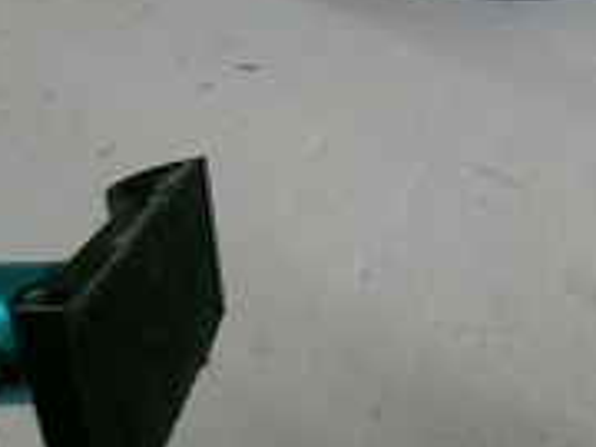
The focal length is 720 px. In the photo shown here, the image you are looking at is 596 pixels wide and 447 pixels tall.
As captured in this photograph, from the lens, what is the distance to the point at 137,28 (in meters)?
0.23

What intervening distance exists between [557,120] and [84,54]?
13.9 cm

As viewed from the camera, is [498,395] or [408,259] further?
[408,259]

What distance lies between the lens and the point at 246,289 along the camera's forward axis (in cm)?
16.4

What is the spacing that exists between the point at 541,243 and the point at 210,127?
0.305ft

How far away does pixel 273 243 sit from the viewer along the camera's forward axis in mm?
172

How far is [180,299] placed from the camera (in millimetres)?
98

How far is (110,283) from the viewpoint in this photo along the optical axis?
0.261ft

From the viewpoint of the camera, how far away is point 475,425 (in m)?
0.14

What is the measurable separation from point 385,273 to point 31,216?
0.09m

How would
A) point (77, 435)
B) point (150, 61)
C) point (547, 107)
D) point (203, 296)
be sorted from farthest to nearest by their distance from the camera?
point (150, 61) → point (547, 107) → point (203, 296) → point (77, 435)

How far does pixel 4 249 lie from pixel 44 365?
0.12 metres

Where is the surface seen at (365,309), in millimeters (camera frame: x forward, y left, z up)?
(157, -15, -19)

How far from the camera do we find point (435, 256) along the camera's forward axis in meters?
0.16

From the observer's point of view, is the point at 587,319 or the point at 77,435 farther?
the point at 587,319

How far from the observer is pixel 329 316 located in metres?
0.16

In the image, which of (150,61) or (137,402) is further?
(150,61)

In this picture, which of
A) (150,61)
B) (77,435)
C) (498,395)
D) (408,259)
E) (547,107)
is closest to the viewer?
(77,435)

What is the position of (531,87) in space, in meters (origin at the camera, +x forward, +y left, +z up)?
(0.195, -0.066, 0.038)

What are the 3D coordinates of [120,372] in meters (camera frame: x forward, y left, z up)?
(0.081, 0.018, -0.016)

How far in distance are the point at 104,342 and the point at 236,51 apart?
15.6cm

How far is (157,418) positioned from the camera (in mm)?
88

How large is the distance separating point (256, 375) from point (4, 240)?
73mm
